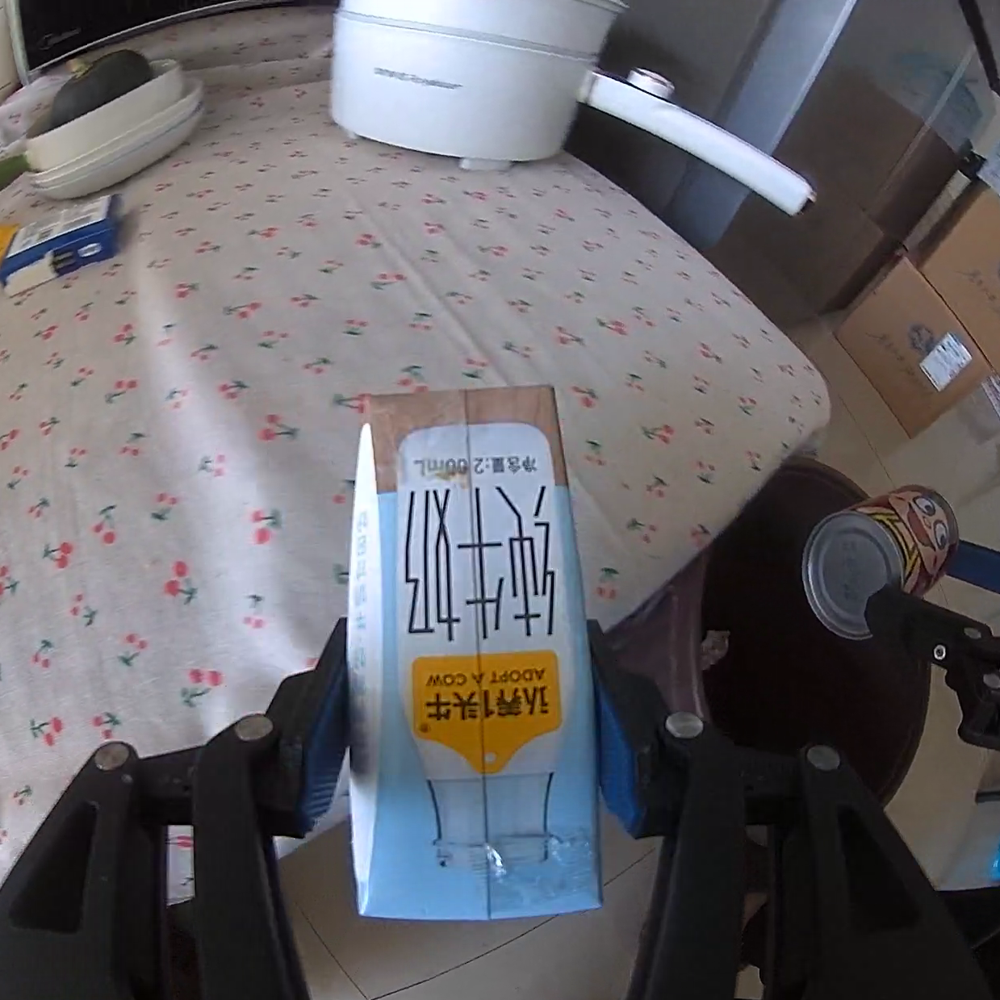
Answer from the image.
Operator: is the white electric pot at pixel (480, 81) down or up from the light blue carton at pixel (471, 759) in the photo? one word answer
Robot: Up.
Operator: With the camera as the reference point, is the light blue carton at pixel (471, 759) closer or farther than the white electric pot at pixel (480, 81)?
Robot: Closer.
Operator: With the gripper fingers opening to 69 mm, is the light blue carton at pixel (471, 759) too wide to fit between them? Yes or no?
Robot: No.
